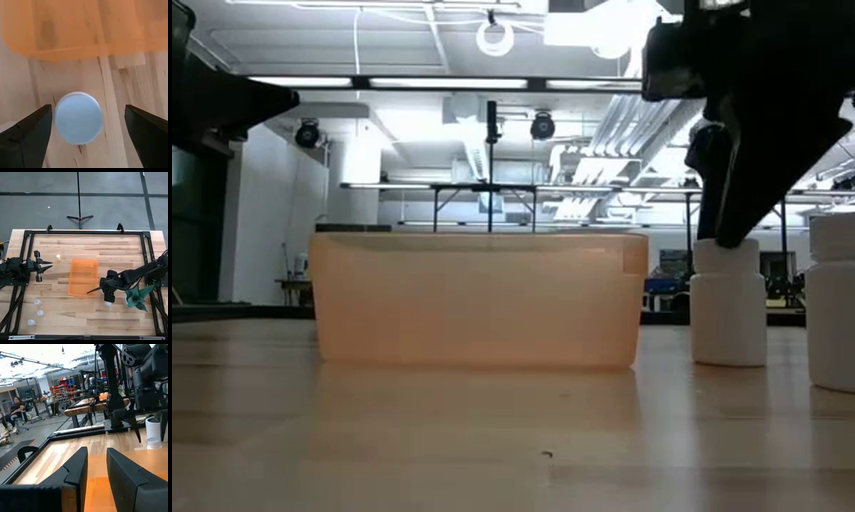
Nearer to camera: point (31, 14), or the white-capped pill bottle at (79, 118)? The closer one is the white-capped pill bottle at (79, 118).
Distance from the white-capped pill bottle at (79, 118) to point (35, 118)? Approximately 3.9 centimeters.
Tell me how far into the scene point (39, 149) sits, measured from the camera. It's roughly 7.7 centimeters from the lens.
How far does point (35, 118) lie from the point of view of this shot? Looks like 7.8 centimeters.
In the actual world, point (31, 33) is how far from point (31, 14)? It comes to 2.5 centimeters.
